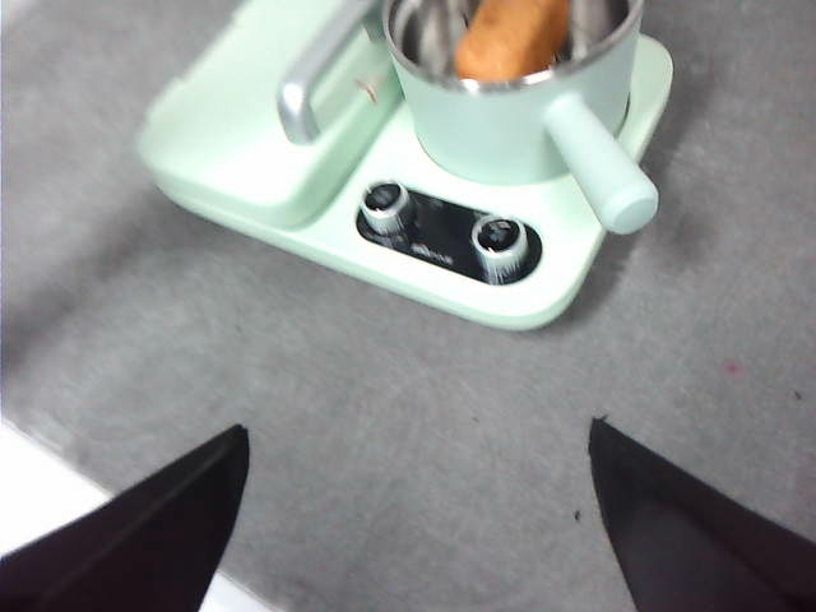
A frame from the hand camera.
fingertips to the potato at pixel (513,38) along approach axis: 27.4 centimetres
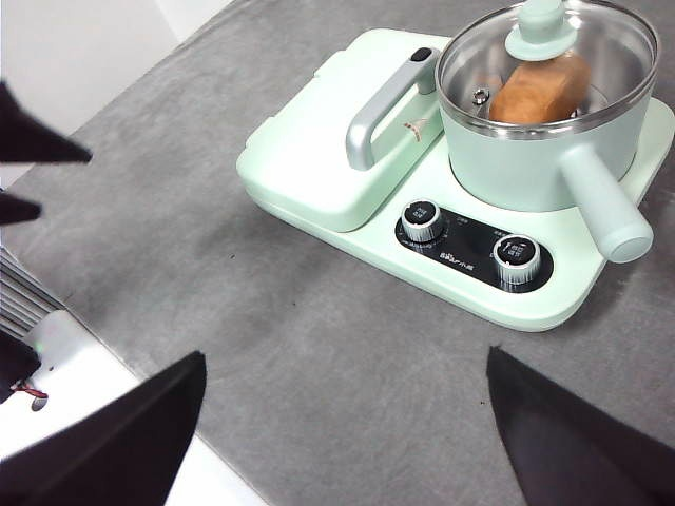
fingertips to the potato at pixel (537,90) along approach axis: 27.2 centimetres
